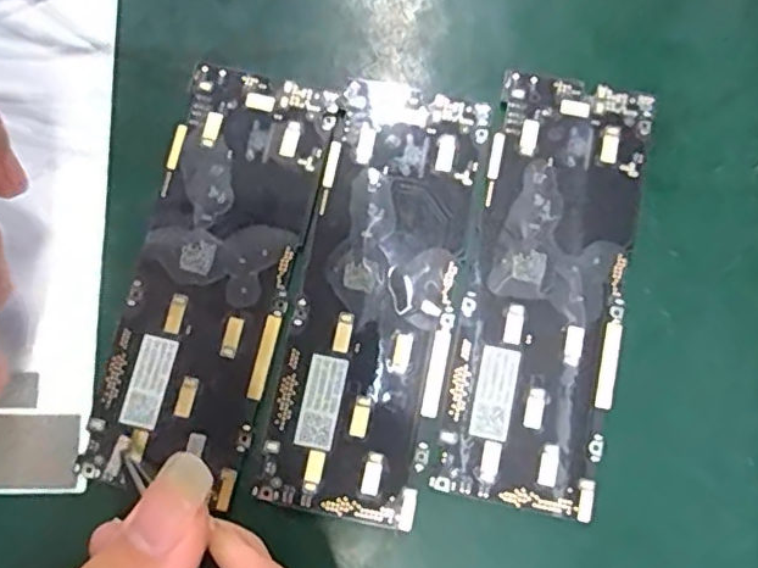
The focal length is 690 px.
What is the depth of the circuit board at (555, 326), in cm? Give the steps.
Edge pixels: (581, 83), (504, 504)
True size ≈ 12.3 cm
Size in pixels = sqrt((581 - 504)^2 + (504 - 83)^2) = 428 px
Distance from the camera = focal length * true size / size in pixels = 690 * 12.3 / 428 = 19.8 cm
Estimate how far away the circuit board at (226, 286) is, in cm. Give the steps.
Edge pixels: (235, 70), (124, 487)
True size ≈ 12.4 cm
Size in pixels = sqrt((235 - 124)^2 + (487 - 70)^2) = 432 px
Distance from the camera = focal length * true size / size in pixels = 690 * 12.4 / 432 = 19.8 cm
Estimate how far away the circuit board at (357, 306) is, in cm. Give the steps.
Edge pixels: (416, 89), (323, 515)
True size ≈ 12.5 cm
Size in pixels = sqrt((416 - 323)^2 + (515 - 89)^2) = 436 px
Distance from the camera = focal length * true size / size in pixels = 690 * 12.5 / 436 = 19.8 cm
